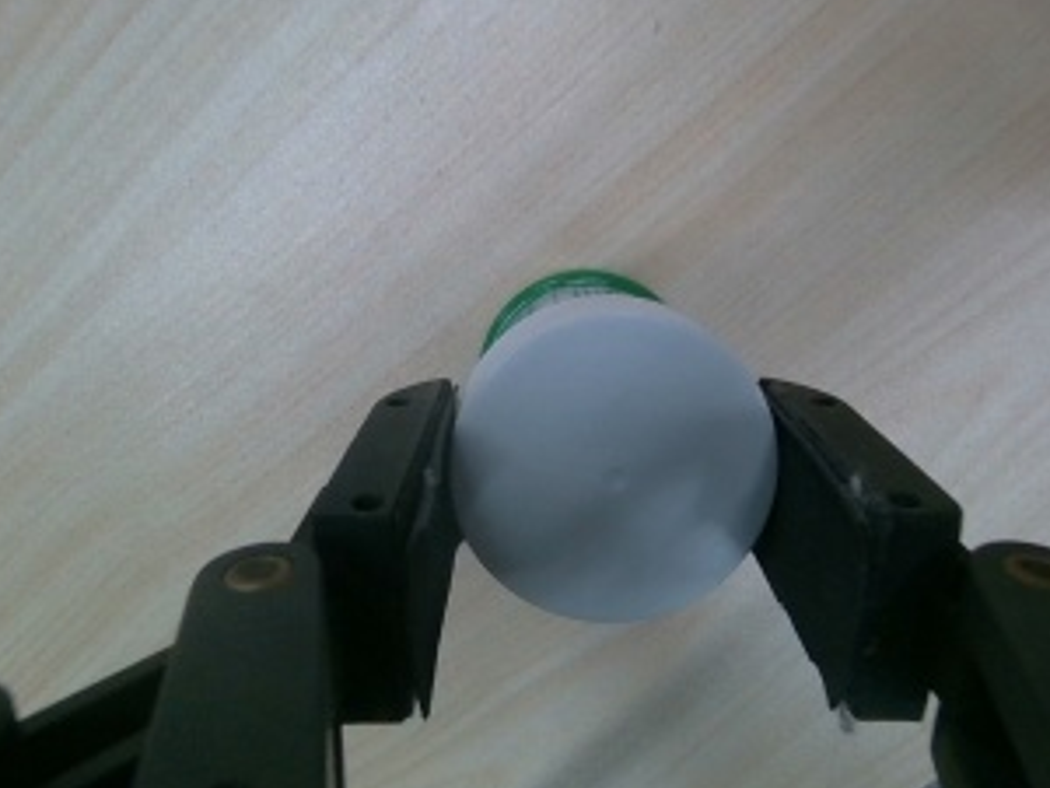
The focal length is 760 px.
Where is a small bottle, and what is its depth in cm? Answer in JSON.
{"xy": [617, 450], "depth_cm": 8.7}
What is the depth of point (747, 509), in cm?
9.0
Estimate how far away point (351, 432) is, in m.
0.145
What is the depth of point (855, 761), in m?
0.166
